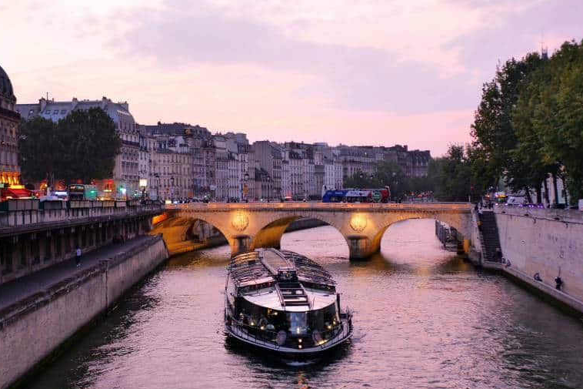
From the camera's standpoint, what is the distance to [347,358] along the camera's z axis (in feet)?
138

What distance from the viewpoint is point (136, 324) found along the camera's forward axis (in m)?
51.1

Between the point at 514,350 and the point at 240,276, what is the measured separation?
1672 centimetres

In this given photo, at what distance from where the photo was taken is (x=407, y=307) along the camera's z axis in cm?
5645

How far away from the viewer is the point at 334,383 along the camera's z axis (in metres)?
37.7

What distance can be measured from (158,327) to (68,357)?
9326 mm

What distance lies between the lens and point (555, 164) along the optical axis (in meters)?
77.6

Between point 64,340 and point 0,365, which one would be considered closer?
point 0,365

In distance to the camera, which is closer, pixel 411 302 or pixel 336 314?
pixel 336 314

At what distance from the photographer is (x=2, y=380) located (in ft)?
105

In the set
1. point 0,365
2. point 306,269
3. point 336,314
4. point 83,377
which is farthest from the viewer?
point 306,269

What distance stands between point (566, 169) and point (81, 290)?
39.0m

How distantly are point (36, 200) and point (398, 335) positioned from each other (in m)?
24.9

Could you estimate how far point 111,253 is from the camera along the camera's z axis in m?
65.4

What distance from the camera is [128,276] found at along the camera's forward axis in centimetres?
6385

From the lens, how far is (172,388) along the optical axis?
121 ft

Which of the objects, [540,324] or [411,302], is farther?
[411,302]

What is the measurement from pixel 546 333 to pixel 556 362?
21.2ft

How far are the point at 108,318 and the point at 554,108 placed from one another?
3508cm

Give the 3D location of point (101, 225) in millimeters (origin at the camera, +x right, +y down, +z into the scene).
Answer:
(-15392, 2489, 71303)

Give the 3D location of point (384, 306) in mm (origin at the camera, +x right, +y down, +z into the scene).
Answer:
(6046, 7265, 56721)

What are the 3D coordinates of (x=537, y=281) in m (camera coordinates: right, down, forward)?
(17.02, 6.02, 60.59)

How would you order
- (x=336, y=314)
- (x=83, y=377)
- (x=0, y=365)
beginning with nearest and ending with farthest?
(x=0, y=365) → (x=83, y=377) → (x=336, y=314)
